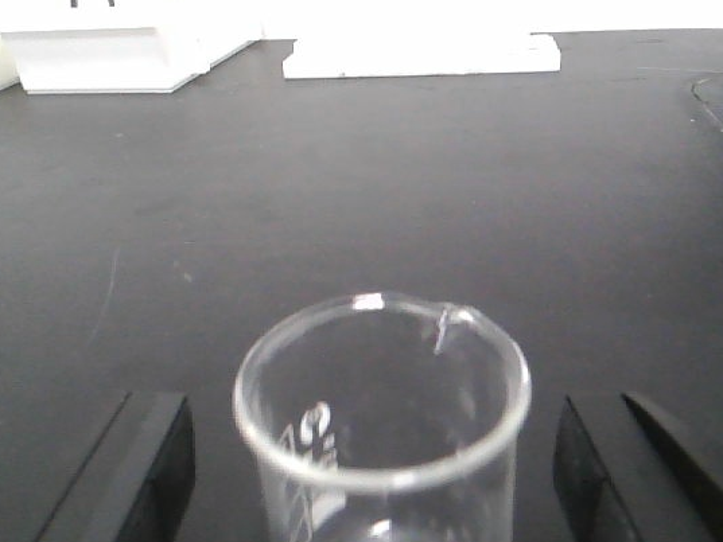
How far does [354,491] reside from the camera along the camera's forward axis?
106mm

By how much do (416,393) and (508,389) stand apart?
0.117 ft

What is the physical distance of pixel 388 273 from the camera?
27.1 centimetres

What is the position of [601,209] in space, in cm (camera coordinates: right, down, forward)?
(11.3, -2.9, 31.5)

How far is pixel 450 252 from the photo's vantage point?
286 millimetres

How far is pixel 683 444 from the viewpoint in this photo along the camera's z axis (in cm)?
9.1

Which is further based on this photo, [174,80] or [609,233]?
[174,80]

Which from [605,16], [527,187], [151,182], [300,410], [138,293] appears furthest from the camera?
[605,16]

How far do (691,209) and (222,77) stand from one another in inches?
15.95

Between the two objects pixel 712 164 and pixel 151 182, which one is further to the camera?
pixel 151 182

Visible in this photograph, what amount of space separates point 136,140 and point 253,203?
0.485ft

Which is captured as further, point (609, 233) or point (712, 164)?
point (712, 164)

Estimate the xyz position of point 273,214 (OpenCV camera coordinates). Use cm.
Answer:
(-4.4, -2.8, 33.4)

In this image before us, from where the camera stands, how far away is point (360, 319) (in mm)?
160

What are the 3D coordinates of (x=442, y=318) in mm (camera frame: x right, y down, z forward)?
(19, 11, 159)

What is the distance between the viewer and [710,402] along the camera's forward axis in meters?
0.192

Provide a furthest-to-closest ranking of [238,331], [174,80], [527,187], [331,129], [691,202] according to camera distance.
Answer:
1. [174,80]
2. [331,129]
3. [527,187]
4. [691,202]
5. [238,331]

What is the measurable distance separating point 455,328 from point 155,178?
28.4 cm

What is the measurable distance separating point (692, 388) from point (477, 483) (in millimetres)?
113

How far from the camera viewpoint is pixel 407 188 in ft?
1.156

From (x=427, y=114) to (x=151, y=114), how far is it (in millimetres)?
201

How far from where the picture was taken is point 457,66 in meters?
0.538

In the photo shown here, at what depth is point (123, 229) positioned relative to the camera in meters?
0.330
